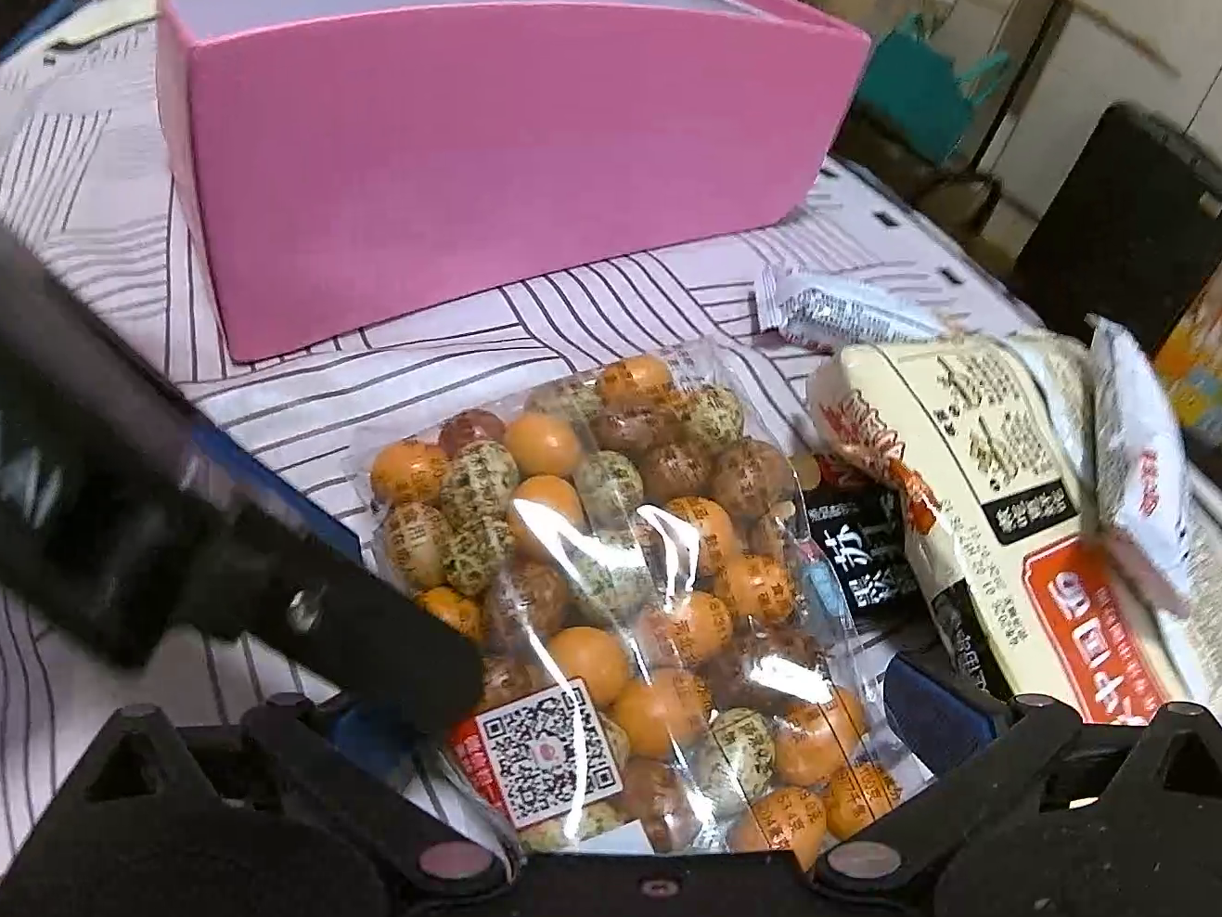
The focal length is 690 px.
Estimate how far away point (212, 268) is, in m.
0.154
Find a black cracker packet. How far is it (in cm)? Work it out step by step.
Location: (850, 511)
Opposite edges: (841, 463), (881, 620)
Size in pixels = √((881 − 841)² + (620 − 463)²) = 162 px
Real size ≈ 4.7 cm
Depth = focal length × real size / size in pixels = 690 × 4.7 / 162 = 20.0 cm
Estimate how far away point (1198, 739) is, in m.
0.066
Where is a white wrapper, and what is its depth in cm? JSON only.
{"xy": [1138, 441], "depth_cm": 16.2}
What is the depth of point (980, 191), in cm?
137.7
